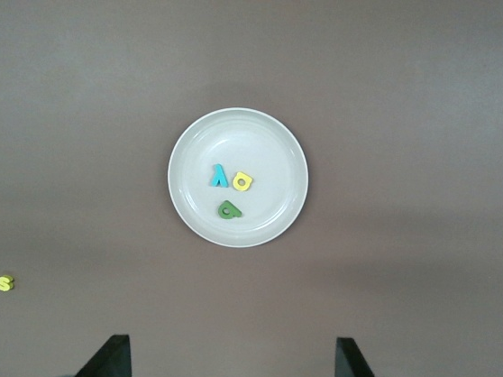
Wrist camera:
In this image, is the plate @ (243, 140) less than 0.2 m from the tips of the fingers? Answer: No
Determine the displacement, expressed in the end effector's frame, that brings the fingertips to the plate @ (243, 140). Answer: 0.008 m left / 0.131 m up / 0.353 m forward
